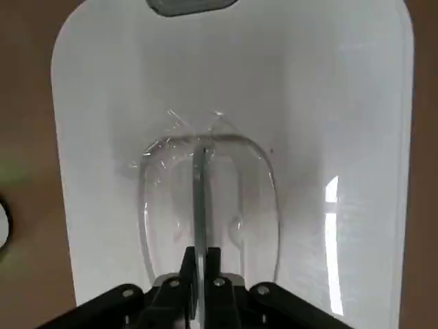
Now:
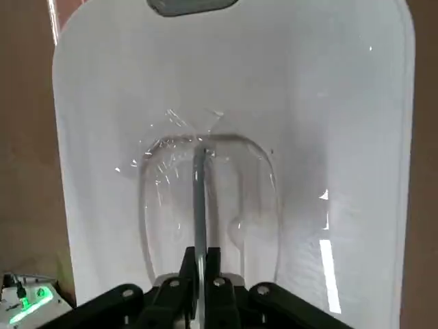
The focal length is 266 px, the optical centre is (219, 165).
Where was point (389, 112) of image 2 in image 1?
out of view
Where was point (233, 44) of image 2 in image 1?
out of view
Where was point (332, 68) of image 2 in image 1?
out of view
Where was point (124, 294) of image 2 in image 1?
on the gripper
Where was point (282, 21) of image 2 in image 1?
out of view
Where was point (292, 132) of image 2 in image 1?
out of view
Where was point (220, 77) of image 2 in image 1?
out of view
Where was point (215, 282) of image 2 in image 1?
on the gripper
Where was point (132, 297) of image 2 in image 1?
on the gripper
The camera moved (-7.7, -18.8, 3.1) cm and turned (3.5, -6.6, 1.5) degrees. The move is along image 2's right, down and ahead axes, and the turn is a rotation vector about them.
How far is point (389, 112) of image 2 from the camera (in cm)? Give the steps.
In image 1: out of view, so can't triangulate
Depth ≈ 15.9 cm
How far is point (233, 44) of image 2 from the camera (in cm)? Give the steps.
In image 1: out of view, so can't triangulate
Depth ≈ 17.6 cm
